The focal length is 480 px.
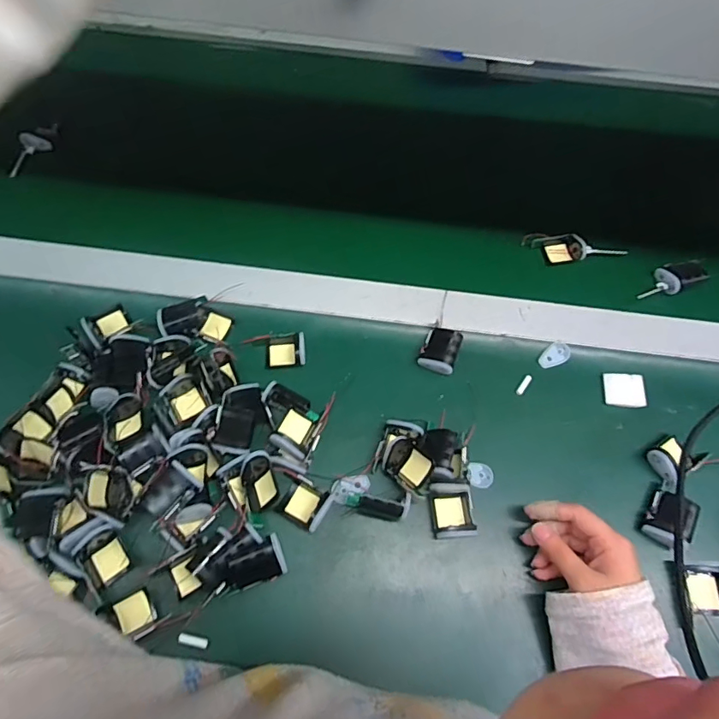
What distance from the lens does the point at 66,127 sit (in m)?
0.63

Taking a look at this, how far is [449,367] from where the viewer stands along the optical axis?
481 mm

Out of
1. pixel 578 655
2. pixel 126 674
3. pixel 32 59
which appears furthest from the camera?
pixel 578 655

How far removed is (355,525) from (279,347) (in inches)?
7.61

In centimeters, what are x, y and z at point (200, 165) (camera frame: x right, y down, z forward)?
(-24.3, -29.7, 73.8)

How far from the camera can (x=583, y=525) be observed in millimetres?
388

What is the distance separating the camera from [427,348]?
1.611ft

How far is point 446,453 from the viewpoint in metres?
0.43

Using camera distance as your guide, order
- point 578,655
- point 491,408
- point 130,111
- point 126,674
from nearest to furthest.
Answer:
point 126,674
point 578,655
point 491,408
point 130,111

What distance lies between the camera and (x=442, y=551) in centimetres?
42.0

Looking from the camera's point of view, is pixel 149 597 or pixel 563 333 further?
pixel 563 333

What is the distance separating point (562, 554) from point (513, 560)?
48mm

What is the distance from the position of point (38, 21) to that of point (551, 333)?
0.49 m

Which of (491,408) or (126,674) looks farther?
(491,408)

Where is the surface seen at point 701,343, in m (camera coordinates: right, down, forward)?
(0.368, -0.017, 0.517)

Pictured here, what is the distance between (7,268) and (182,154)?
0.954 feet

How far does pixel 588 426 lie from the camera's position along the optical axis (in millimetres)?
484

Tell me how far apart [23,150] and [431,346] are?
0.57 metres

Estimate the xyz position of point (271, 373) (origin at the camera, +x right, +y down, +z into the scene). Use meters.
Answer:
(-0.089, 0.014, 0.487)

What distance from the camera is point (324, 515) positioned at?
0.43 meters

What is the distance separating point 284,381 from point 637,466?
14.00 inches

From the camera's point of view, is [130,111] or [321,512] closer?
[321,512]

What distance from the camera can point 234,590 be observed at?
390 millimetres
